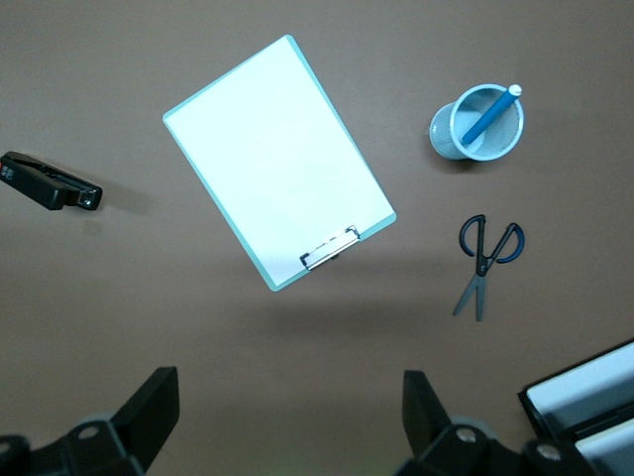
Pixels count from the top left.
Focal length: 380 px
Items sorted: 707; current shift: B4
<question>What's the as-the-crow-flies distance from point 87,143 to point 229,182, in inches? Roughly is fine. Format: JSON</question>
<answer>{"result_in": 9}</answer>
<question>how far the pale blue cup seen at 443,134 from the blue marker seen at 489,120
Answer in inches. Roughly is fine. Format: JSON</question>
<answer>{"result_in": 2}</answer>
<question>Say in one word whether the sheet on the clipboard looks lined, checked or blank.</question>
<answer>Blank</answer>
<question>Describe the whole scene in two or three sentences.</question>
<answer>Several office items are spread out on a plain brownish-grey surface, including a clipboard with blank paper, a light blue cup holding a pen or marker, a pair of scissors and a black stapler-like object. Part of a dark-framed object with pale panels shows at the lower right. Two black gripper fingers reach in from the bottom edge.</answer>
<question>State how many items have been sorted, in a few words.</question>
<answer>707 items</answer>
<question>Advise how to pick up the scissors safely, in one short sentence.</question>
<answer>Grip them by the handles and keep the blades pointed away from people.</answer>
